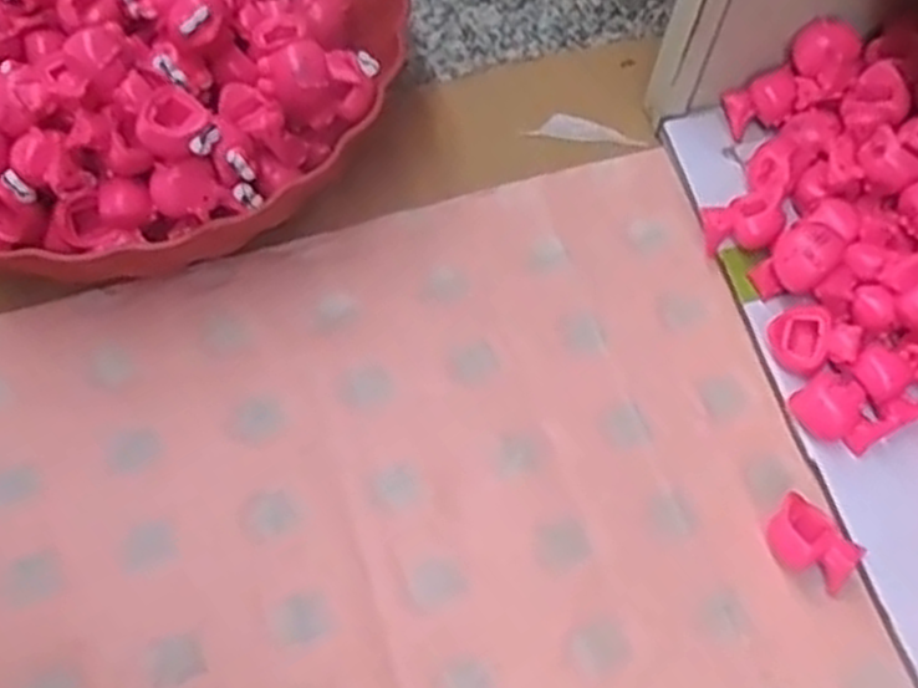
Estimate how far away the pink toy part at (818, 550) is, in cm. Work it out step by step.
Endpoints: (770, 516), (852, 576)
True size ~ 3.6 cm
Size in pixels = sqrt((852 - 770)**2 + (576 - 516)**2) = 102 px
Focal length ~ 990 px
Depth = focal length * true size / size in pixels = 990 * 3.6 / 102 = 34.9 cm
